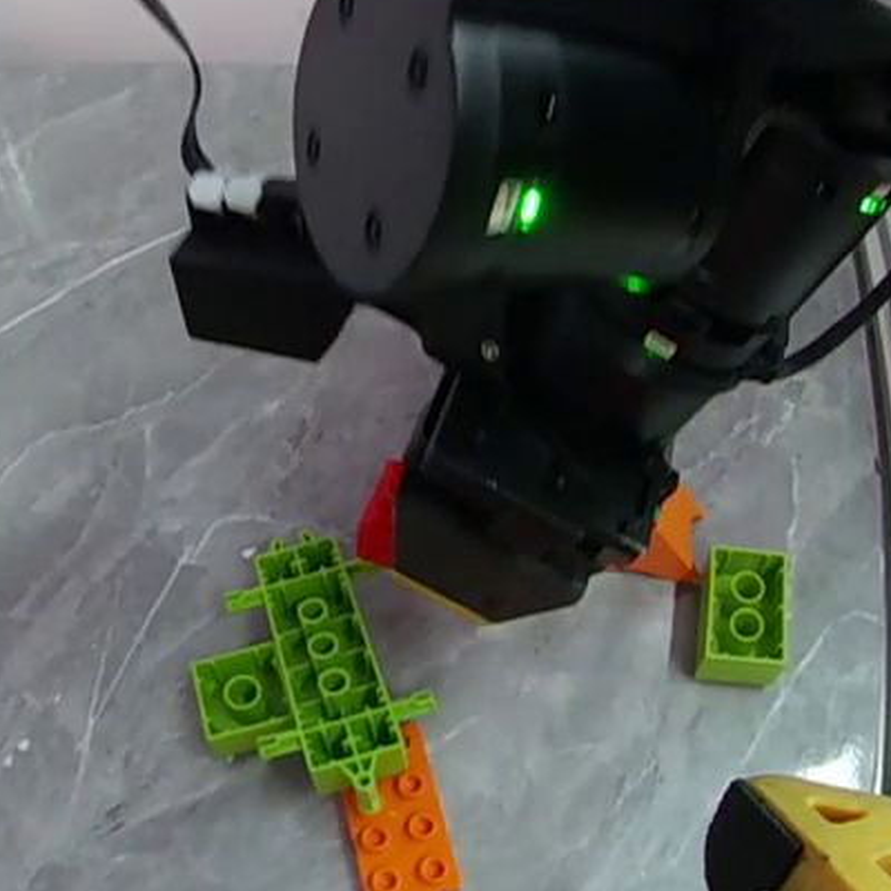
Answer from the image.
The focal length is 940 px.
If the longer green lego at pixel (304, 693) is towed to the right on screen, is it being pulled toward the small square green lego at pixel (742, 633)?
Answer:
yes
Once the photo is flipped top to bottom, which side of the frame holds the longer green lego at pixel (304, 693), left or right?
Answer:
left
